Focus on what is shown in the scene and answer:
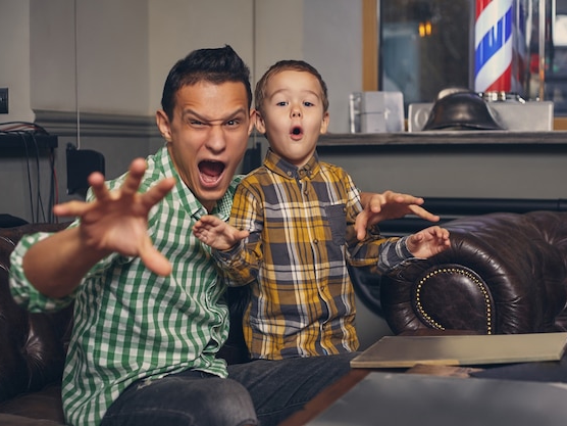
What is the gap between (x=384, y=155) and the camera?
11.5 feet

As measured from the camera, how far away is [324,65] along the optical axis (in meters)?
3.73

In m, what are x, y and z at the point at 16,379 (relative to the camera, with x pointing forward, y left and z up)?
(1.99, 0.57, -0.36)

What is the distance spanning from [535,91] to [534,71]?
78 mm

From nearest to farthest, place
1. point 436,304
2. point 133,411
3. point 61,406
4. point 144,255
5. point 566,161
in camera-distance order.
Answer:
point 144,255 < point 133,411 < point 61,406 < point 436,304 < point 566,161

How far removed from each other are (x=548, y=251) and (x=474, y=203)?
2.49 ft

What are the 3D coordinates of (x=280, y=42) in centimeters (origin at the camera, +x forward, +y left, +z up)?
(376, 1, 69)

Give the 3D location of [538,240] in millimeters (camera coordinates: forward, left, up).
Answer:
(2650, -731, -79)

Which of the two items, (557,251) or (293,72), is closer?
(293,72)

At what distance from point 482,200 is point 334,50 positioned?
2.90 ft

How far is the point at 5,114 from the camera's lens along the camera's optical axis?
10.2 ft

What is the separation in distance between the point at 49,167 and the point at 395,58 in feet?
4.95

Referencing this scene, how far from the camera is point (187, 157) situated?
175cm

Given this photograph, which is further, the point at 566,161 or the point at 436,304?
the point at 566,161

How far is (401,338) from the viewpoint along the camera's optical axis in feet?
5.82

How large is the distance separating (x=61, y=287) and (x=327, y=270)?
75 centimetres

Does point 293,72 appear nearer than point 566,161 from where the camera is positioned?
Yes

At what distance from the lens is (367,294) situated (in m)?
3.54

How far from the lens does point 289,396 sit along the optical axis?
1734 mm

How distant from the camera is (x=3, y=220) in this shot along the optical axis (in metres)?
2.75

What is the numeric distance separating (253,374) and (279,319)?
0.20m

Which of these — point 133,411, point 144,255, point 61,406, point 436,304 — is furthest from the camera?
point 436,304

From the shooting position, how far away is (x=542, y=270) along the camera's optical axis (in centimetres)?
255
